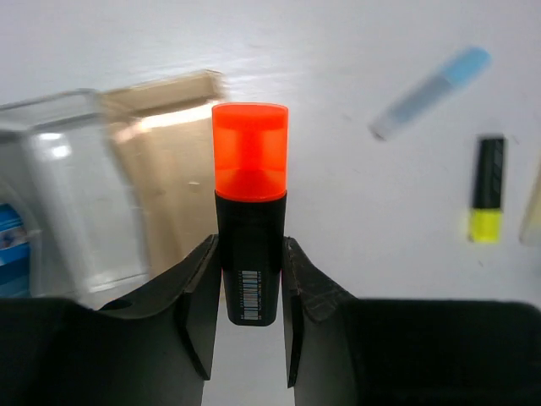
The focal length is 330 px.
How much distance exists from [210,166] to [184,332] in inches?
9.02

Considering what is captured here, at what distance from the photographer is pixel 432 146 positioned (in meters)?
0.319

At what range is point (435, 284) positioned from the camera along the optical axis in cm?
34.6

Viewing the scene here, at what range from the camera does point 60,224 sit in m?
0.282

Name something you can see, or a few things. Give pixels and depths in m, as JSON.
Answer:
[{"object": "orange-capped marker", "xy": [249, 169], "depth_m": 0.115}]

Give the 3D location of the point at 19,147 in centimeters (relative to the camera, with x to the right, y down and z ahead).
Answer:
(-19.9, -4.8, 26.8)

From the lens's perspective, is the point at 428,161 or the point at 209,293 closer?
the point at 209,293

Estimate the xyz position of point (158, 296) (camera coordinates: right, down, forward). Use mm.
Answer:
(-26, 22, 81)

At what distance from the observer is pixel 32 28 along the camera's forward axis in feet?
0.835

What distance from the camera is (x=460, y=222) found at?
337 millimetres

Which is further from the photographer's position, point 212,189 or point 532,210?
point 532,210

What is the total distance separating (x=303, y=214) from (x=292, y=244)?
184mm

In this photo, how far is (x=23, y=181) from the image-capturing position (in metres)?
0.272

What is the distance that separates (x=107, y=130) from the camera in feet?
0.902

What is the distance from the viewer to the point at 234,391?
33.4 centimetres

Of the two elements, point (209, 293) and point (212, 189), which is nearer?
point (209, 293)

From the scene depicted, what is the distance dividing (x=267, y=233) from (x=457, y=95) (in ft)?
0.935
